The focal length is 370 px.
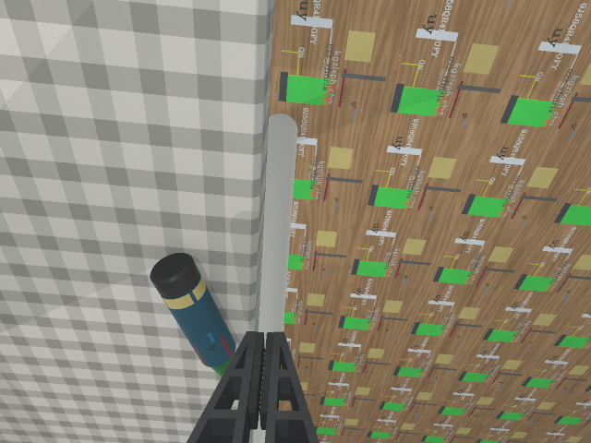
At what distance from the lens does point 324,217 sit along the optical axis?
114.3 cm

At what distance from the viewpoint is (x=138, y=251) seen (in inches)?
5.63

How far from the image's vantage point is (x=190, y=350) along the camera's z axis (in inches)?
7.03

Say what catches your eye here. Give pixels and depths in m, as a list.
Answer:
- marker [194, 309]: 0.139 m

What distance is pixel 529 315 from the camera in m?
1.367

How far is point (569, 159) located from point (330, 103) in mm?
669

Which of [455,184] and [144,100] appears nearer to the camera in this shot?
[144,100]

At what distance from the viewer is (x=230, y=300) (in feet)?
0.516

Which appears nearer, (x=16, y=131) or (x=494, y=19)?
(x=16, y=131)

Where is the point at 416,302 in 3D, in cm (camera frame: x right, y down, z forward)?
(44.0, 29.3, 134.7)

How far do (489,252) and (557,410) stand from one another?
1.116 metres

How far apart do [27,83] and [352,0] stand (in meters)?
0.852

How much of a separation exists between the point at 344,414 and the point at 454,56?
164.3cm

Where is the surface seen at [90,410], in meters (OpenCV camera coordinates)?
(-0.119, 0.109, 0.215)

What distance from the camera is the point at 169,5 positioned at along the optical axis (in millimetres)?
95

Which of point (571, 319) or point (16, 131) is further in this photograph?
point (571, 319)

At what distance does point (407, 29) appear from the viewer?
0.837m

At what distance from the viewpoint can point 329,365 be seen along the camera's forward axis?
158.6 centimetres
